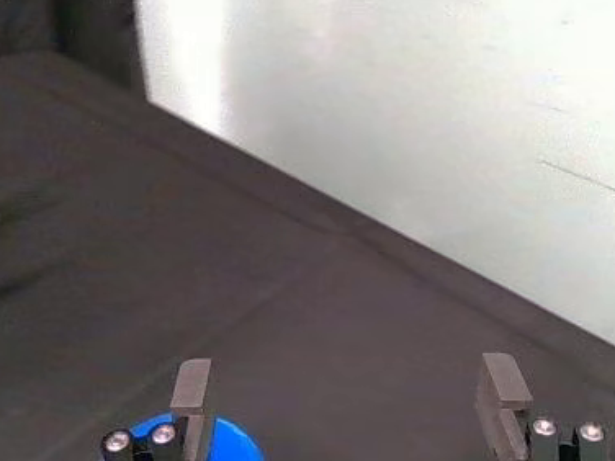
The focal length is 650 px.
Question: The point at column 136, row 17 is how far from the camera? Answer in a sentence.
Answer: The point at column 136, row 17 has a depth from the camera of 0.940 meters.

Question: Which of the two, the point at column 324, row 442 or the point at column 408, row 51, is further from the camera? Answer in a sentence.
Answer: Seen from the camera, of the point at column 324, row 442 and the point at column 408, row 51 the further one is the point at column 408, row 51.

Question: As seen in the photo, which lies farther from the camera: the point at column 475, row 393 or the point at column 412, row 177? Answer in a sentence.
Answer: Out of the point at column 475, row 393 and the point at column 412, row 177, the one further from the camera is the point at column 412, row 177.

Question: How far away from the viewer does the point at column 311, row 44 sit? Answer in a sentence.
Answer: In this image, the depth of the point at column 311, row 44 is roughly 0.894 meters.

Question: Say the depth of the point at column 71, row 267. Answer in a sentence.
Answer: The camera sees the point at column 71, row 267 at a depth of 0.506 meters.

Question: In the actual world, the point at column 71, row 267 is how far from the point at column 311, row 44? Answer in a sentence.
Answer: The straight-line distance between the point at column 71, row 267 and the point at column 311, row 44 is 0.520 meters.

